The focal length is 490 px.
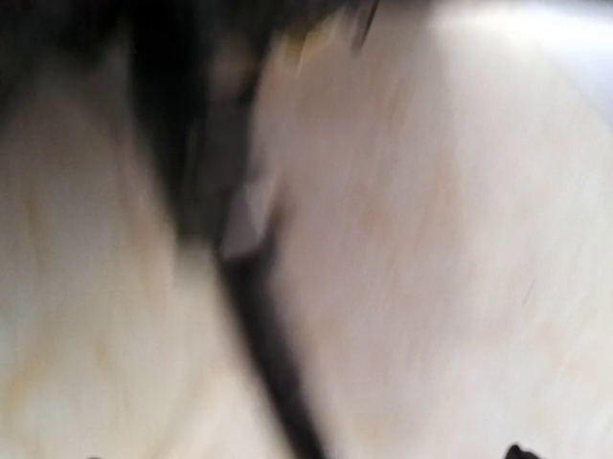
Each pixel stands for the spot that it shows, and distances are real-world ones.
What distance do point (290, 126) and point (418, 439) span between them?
20.6 centimetres

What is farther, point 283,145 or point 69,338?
point 283,145

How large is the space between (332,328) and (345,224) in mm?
65

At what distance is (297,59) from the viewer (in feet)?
1.146

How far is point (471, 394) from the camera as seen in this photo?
257mm

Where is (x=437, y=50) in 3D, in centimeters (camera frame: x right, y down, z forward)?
(11.2, -14.9, 38.4)

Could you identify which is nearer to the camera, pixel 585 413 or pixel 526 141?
pixel 585 413

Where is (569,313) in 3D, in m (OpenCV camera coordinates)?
(0.174, 0.054, 0.292)

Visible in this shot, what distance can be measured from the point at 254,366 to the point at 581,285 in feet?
0.735

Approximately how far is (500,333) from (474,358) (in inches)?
0.98

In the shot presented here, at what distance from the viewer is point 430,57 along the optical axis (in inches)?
14.88

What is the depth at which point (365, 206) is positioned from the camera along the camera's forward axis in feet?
0.984

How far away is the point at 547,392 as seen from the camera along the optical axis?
0.264m

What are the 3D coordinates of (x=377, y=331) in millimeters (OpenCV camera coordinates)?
(42, 56, 264)

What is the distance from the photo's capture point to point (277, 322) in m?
0.257

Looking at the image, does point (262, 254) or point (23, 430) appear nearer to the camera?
point (23, 430)

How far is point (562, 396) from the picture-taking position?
0.869 ft

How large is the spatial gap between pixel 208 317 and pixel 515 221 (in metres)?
0.211

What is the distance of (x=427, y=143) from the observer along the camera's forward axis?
33.3 centimetres

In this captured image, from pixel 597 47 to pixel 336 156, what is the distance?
0.321m

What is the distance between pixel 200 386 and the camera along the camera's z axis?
0.234m
